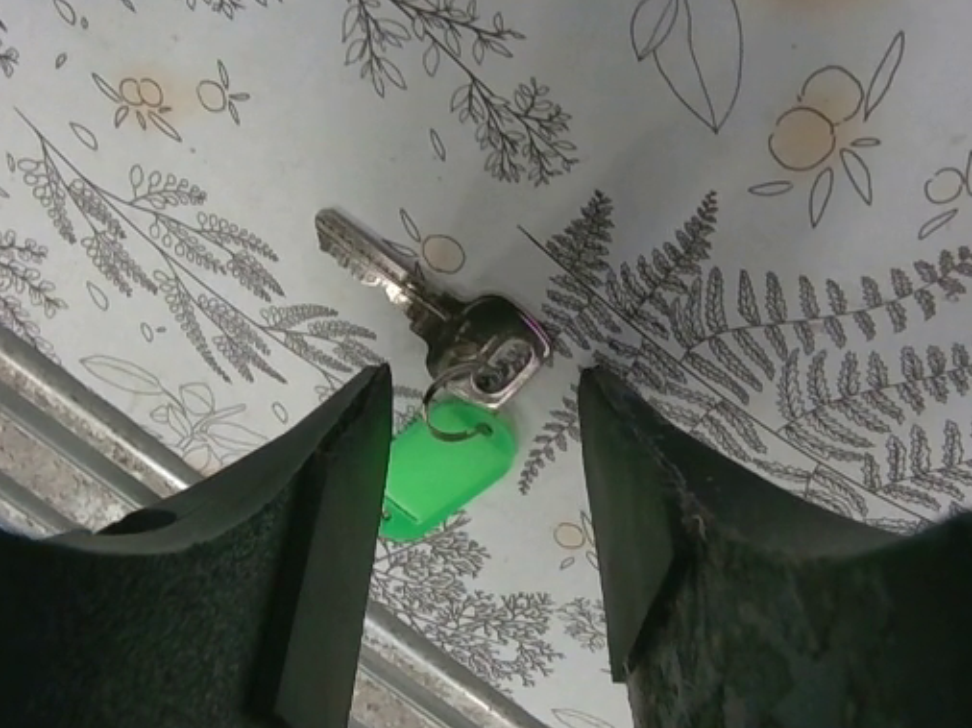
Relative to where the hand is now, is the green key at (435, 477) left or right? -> left
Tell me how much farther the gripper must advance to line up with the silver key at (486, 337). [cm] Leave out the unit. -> 0.7
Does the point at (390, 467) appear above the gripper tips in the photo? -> no
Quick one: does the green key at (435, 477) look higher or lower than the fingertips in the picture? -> lower
